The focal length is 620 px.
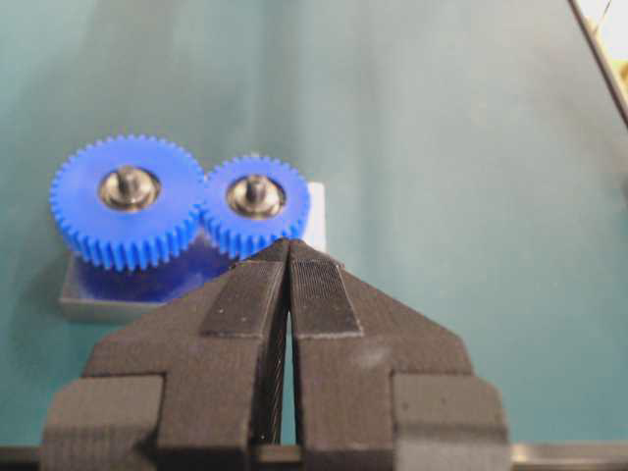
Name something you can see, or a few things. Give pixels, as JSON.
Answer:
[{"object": "silvery ring", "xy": [240, 201]}]

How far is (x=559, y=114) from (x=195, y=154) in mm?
301

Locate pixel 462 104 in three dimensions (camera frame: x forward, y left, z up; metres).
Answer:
(0.512, -0.131, 0.104)

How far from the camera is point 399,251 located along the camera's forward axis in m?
0.414

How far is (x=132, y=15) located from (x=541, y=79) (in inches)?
14.18

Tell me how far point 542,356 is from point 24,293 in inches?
12.31

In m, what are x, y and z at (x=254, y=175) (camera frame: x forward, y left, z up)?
(0.343, 0.026, 0.031)

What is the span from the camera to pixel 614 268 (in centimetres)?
42.3

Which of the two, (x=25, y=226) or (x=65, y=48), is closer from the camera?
(x=25, y=226)

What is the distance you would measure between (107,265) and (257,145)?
0.552 feet

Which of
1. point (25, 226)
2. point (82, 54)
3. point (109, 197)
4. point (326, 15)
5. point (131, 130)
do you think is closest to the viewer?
point (109, 197)

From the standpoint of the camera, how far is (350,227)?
42.3 centimetres

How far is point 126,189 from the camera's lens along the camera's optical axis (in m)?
0.334

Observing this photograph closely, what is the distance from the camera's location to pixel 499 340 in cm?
38.0

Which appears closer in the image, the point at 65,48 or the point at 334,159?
the point at 334,159

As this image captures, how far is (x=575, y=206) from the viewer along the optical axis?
1.491 feet

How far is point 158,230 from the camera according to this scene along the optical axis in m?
0.328

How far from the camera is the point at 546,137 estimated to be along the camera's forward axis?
19.57 inches
